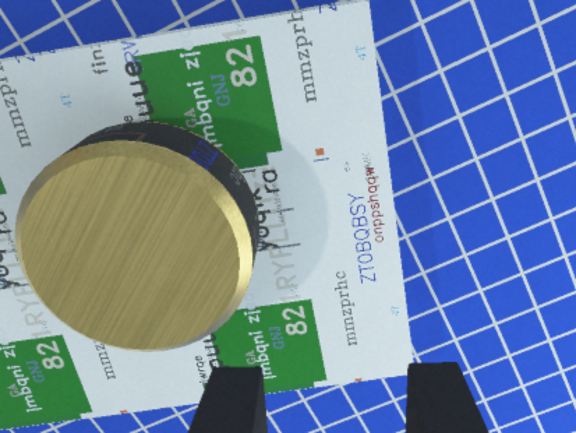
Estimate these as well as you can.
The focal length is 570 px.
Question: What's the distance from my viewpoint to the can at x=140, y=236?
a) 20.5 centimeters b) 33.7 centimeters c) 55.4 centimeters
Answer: a) 20.5 centimeters

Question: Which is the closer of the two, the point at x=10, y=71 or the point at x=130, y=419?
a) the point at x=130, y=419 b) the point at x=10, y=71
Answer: b) the point at x=10, y=71

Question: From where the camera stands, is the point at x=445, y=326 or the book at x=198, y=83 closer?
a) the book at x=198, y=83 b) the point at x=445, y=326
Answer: a) the book at x=198, y=83

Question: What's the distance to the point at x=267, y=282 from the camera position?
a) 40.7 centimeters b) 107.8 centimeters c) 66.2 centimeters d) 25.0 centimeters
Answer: d) 25.0 centimeters

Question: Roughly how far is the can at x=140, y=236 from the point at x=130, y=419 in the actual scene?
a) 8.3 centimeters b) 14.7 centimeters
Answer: b) 14.7 centimeters

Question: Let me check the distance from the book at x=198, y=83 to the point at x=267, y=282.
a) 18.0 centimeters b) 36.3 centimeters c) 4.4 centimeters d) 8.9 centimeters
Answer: d) 8.9 centimeters

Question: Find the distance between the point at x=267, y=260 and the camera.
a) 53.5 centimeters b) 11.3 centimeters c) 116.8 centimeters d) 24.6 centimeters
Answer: d) 24.6 centimeters

